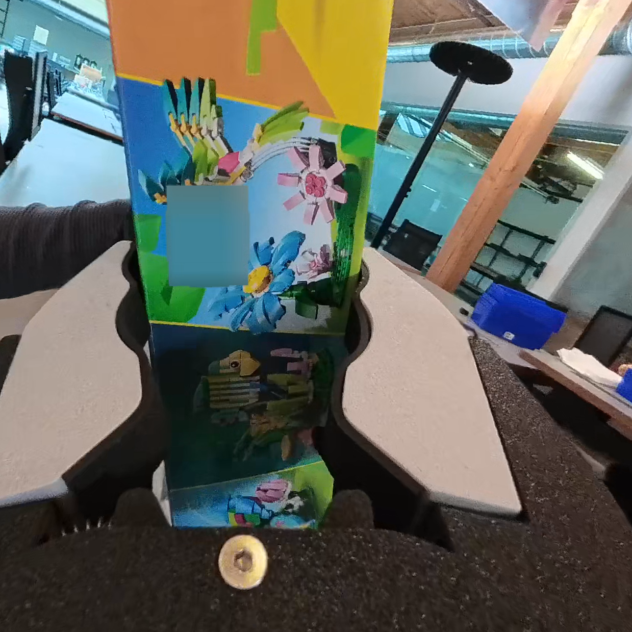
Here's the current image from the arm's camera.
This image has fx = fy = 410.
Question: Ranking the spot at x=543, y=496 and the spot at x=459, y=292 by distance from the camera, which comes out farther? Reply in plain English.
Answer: Ranking the spot at x=543, y=496 and the spot at x=459, y=292 by depth, the farther comes out as the spot at x=459, y=292.

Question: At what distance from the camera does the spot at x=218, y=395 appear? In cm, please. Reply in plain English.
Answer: Seen from the camera, the spot at x=218, y=395 lies at a depth of 12.1 cm.

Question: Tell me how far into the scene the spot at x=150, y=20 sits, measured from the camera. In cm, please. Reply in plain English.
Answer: The distance between the lens and the spot at x=150, y=20 is 7.0 cm.

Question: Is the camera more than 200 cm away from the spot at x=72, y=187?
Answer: Nope

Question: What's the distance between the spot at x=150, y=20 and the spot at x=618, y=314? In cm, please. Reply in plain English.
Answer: As the crow flies, the spot at x=150, y=20 to the spot at x=618, y=314 is 288.3 cm.

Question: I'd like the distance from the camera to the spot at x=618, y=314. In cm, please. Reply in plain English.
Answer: The camera is separated from the spot at x=618, y=314 by 249.5 cm.

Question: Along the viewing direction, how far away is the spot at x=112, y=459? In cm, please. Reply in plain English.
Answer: From the viewpoint of this photo, the spot at x=112, y=459 is 6.4 cm away.

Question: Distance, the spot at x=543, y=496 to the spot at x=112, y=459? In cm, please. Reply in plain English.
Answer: The distance from the spot at x=543, y=496 to the spot at x=112, y=459 is 6.5 cm.

